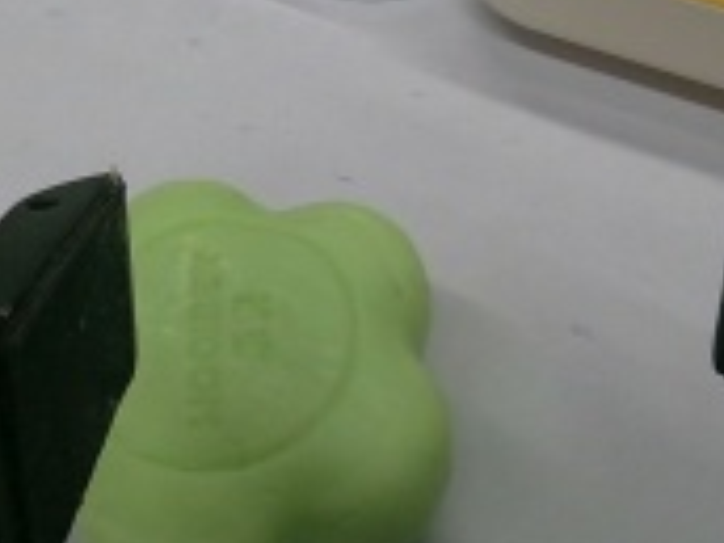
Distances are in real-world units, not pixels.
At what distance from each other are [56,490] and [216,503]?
39 mm

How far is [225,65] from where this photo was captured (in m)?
0.200

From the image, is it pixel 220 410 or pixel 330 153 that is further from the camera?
pixel 330 153

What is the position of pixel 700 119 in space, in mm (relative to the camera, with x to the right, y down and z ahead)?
(69, -31, 186)

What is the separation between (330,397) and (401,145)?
0.262 ft

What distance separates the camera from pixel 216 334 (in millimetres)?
123

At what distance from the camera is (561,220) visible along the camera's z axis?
17.4 centimetres

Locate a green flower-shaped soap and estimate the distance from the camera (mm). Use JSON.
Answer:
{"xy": [275, 393], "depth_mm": 119}

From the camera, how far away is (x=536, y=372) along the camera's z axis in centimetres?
15.8

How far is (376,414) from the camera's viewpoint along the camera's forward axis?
11.9 centimetres

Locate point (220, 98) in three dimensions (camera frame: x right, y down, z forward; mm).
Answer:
(-30, -37, 195)

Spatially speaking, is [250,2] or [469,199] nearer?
[469,199]

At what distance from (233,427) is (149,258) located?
0.030 metres

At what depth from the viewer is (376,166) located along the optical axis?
0.183 metres

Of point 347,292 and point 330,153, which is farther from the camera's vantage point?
point 330,153

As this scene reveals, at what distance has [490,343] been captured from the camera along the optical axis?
161 millimetres

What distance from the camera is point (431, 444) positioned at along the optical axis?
0.398 ft

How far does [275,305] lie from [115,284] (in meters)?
0.036
